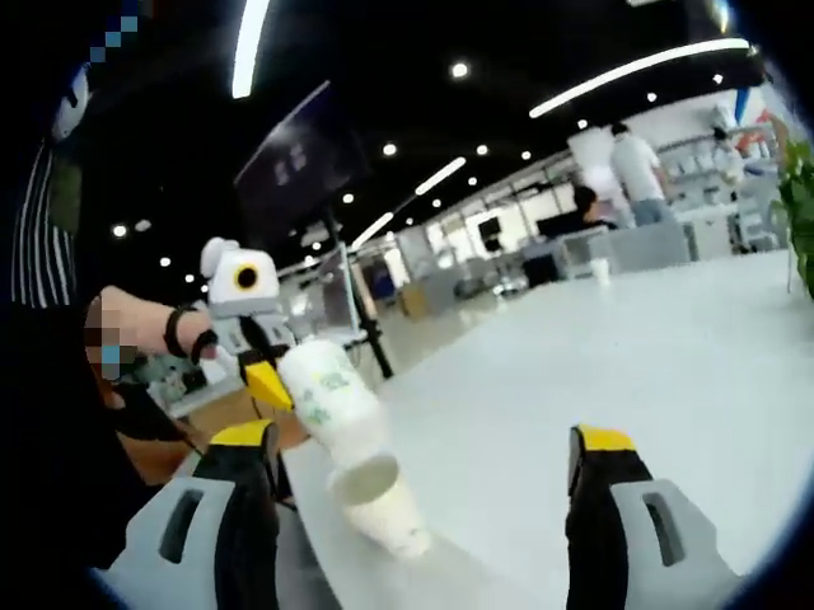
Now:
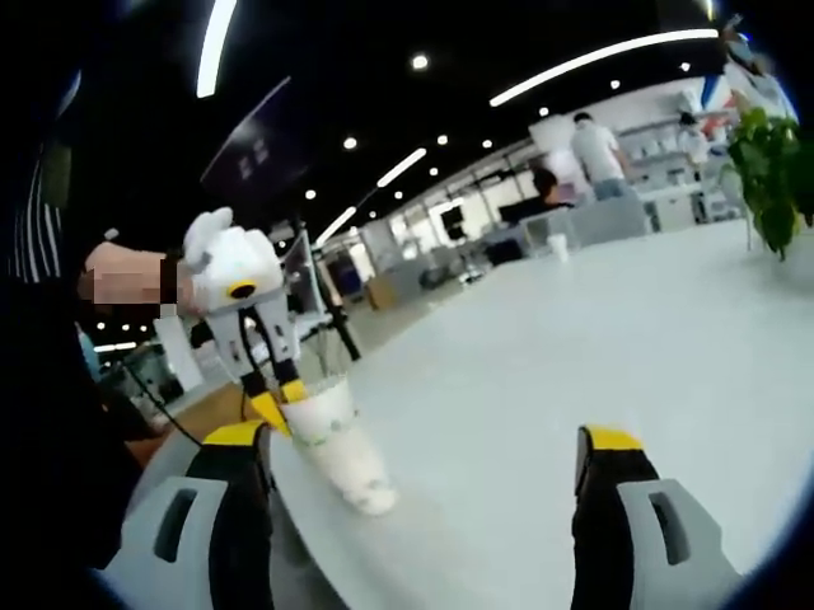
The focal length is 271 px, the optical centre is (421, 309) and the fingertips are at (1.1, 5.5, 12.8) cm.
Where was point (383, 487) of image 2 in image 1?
[418, 532]
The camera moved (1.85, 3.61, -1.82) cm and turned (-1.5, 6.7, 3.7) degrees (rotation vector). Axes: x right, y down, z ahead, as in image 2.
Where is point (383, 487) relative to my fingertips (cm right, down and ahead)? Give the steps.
In image 1: (418, 532)
Lens distortion: too large to triangulate
Estimated depth ≈ 21.7 cm
Right of the camera ≈ -3.6 cm
Down from the camera ≈ 17.1 cm
From the fingertips = (right, down, depth) - fingertips = (-3.6, 17.1, 21.7) - (1.1, 5.5, 12.8) = (-4.7, 11.6, 8.9) cm
Would the fingertips close on that exact spot? no
